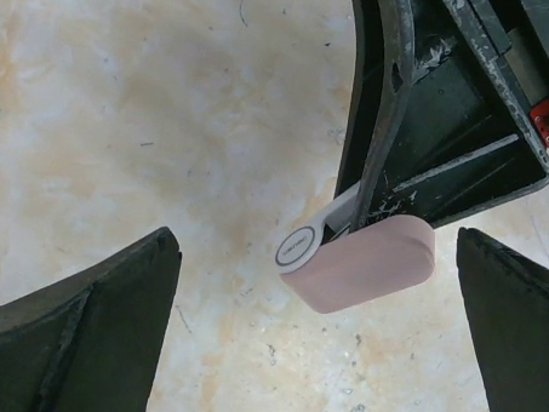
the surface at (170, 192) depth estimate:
29 cm
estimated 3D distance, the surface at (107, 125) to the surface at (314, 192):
13 cm
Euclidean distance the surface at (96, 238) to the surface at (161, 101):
9 cm
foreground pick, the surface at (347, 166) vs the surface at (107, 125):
the surface at (347, 166)
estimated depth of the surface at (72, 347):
9 cm
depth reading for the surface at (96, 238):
28 cm
